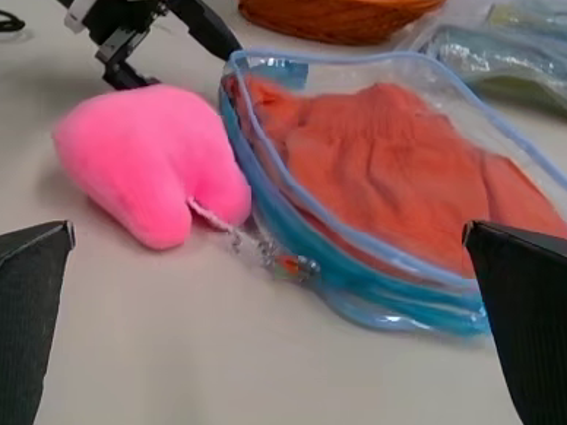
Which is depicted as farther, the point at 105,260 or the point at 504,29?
the point at 504,29

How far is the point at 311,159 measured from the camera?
312mm

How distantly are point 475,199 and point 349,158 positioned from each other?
2.69 inches

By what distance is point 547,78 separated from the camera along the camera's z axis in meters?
0.540

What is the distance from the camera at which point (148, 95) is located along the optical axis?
28.6 centimetres

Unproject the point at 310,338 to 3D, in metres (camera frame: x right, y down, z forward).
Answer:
(0.010, 0.050, 0.235)

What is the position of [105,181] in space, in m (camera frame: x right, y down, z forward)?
(-0.082, -0.014, 0.261)

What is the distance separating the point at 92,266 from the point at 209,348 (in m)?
0.067

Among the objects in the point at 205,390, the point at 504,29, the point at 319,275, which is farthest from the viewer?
the point at 504,29

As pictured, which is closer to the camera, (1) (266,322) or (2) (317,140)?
(1) (266,322)

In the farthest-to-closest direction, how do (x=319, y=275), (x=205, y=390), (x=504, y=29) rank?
(x=504, y=29), (x=319, y=275), (x=205, y=390)

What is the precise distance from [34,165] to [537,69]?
17.50 inches

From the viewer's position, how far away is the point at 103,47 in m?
0.347

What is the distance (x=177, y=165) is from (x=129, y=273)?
0.059m

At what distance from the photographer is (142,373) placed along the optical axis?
20.3 cm

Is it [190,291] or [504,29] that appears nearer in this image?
[190,291]

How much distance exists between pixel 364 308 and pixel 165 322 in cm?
8.6

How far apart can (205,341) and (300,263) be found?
6.4 cm

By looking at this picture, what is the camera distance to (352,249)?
0.257 meters

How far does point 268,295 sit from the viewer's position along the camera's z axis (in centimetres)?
25.2

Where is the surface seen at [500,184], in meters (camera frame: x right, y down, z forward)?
(0.117, -0.015, 0.329)

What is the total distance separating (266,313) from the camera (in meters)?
0.243

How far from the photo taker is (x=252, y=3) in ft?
2.072
